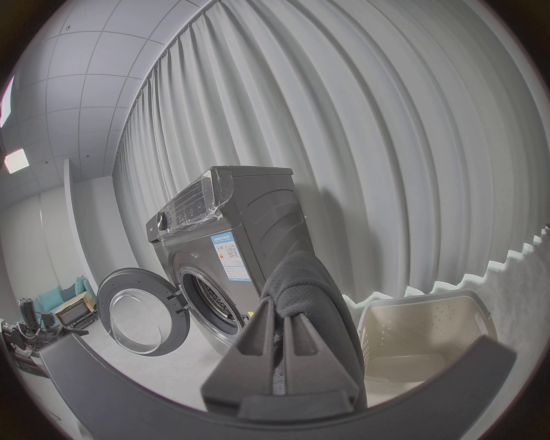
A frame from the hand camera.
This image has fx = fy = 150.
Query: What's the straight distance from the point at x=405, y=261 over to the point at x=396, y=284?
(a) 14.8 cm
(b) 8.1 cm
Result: (a)
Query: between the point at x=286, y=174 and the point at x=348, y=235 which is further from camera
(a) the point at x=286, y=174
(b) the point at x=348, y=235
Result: (b)
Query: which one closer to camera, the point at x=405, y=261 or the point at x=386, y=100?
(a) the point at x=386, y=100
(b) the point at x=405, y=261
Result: (a)
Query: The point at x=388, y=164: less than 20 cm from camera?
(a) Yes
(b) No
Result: (b)
